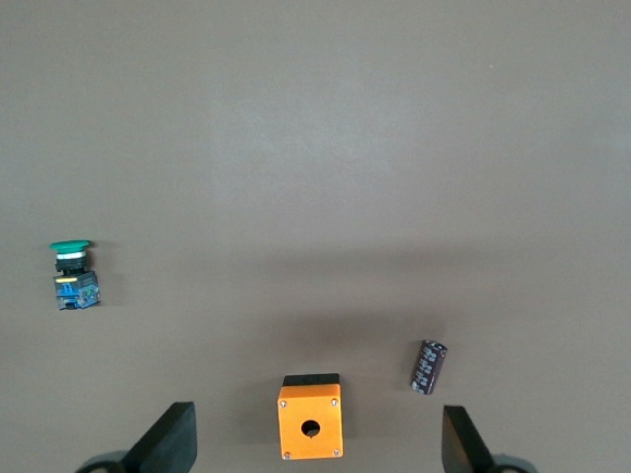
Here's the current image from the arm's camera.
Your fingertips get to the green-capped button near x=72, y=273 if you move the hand 306 millimetres left, 11 millimetres up and 321 millimetres forward.
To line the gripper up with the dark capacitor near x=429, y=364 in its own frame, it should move 111 millimetres right and 108 millimetres down.
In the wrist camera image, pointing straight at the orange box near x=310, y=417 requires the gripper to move down.
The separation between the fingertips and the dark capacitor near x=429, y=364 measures 381 millimetres.
